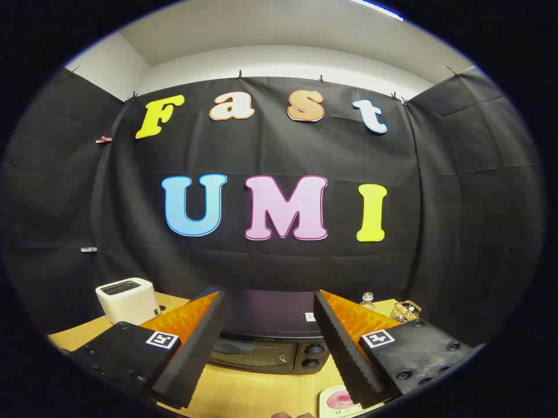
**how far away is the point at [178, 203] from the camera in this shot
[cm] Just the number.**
78.7

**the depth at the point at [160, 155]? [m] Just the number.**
0.802

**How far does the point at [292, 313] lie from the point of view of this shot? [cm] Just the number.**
36.7

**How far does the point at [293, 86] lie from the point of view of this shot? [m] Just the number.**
0.894

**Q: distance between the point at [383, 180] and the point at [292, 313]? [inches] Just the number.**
33.2

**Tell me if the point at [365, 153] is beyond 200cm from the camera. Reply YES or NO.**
NO

